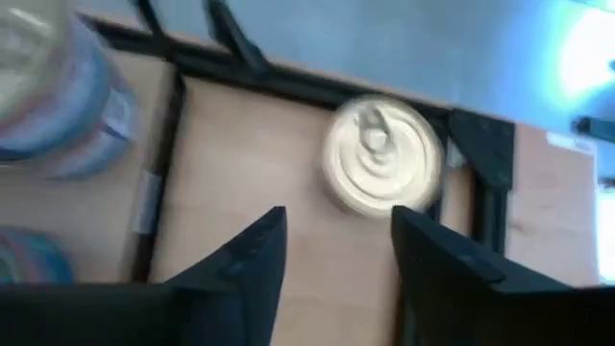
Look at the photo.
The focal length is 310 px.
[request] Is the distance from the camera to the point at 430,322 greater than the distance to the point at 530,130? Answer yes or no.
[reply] no
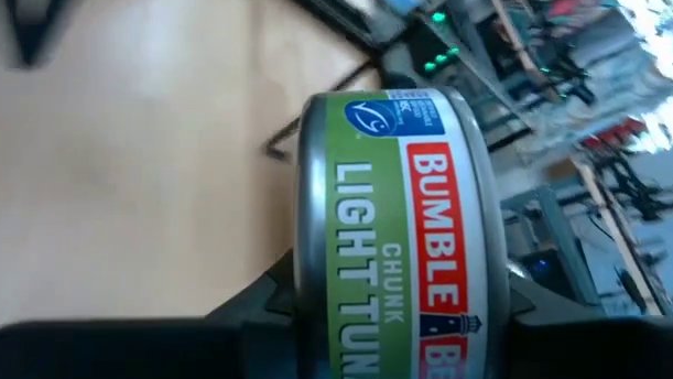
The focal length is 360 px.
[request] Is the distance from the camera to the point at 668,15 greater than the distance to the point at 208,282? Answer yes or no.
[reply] yes
